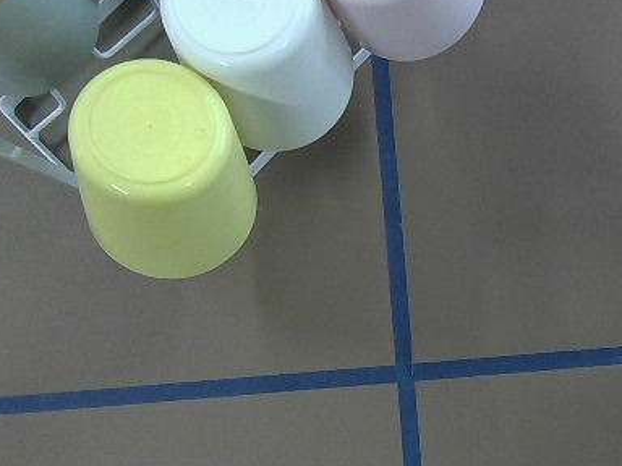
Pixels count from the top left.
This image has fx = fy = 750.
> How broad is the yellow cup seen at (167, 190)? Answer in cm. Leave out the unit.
6.1
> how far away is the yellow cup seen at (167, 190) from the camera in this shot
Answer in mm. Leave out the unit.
273
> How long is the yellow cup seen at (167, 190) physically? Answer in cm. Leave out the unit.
9.5
